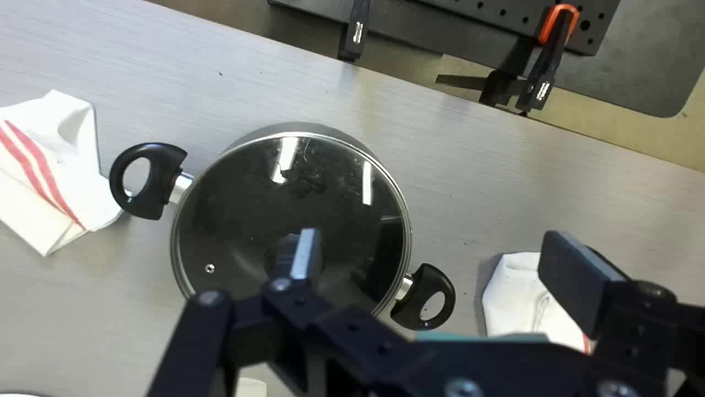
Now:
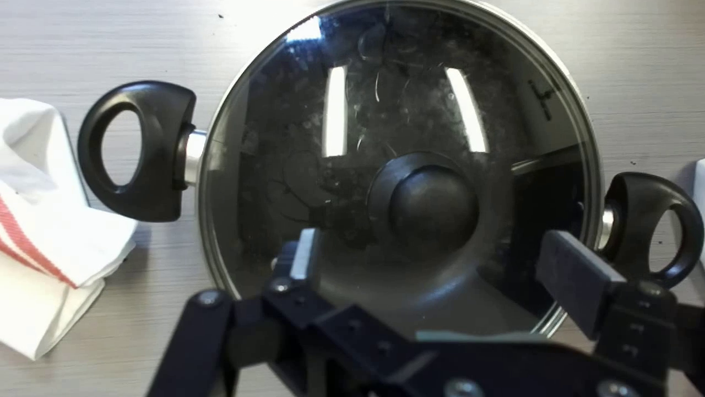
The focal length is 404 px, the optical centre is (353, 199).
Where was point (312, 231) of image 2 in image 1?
on the gripper
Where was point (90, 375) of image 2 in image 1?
[77, 273]
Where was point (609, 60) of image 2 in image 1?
[472, 177]
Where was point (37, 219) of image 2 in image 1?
[68, 181]
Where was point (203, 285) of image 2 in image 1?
[166, 240]
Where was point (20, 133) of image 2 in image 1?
[64, 119]
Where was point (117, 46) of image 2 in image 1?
[142, 73]
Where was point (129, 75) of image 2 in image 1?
[147, 95]
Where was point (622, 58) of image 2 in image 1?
[481, 178]
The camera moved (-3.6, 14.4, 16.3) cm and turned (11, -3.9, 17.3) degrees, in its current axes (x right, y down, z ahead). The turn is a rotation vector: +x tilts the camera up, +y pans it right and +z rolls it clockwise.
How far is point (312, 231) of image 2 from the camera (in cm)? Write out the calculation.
Same point in image 1: it moves with the camera, so can't triangulate
Depth by eye ≈ 15.1 cm
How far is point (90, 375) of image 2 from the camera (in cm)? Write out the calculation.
Same point in image 1: (77, 273)
Lens distortion: small
With the camera's turn undone = (77, 273) rotated by (-11, 3.9, -17.3) degrees = (143, 431)
Parallax in y = 431 - 375 = 56 px
Pixels from centre = 431 - 199 = 232 px
Depth = (focal length * move down - pixels from centre * move ahead) / parallax = (404 * 14.4 - 232 * 16.3) / 56 = (5817.6 - 3781.6) / 56 = 2036 / 56 = 36.4 cm
